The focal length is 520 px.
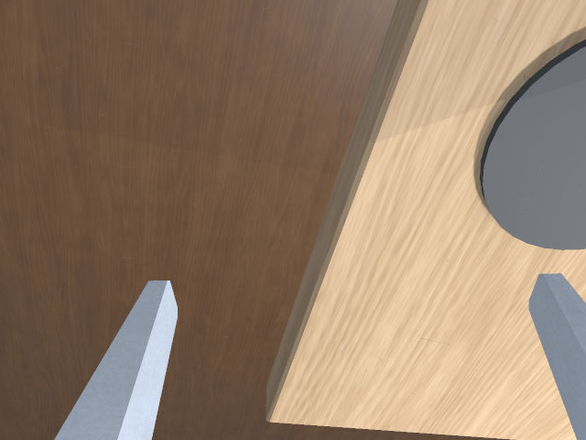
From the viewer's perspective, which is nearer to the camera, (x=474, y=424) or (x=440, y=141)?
(x=440, y=141)

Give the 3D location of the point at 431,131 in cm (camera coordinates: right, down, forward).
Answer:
(5.3, -3.4, 19.7)

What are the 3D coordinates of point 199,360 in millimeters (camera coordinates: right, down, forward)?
(-322, 484, 1820)

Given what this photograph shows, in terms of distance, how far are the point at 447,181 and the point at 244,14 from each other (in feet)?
3.088

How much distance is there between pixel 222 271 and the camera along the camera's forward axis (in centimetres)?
153.5

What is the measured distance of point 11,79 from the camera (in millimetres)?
1136

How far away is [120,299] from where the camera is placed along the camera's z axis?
1601 millimetres

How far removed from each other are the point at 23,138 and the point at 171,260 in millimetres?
488

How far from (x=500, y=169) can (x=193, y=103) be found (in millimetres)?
1048

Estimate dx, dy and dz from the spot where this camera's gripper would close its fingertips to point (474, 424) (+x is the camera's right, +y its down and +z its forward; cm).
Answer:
(10.6, 11.9, 20.9)

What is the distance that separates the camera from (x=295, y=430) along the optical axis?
2161 mm

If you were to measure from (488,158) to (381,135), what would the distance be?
0.043 m

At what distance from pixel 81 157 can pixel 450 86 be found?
4.004ft

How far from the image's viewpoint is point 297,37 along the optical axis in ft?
3.556

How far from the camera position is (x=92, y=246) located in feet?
4.776

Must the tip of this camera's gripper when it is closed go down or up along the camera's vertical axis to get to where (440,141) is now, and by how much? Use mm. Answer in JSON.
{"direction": "up", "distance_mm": 49}

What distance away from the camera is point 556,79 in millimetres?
179

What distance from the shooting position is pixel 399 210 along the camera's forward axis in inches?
8.76

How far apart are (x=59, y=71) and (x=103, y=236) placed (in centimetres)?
47.4

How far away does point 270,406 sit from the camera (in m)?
0.329

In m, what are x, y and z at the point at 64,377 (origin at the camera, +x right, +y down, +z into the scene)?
(-0.792, 0.546, 1.859)
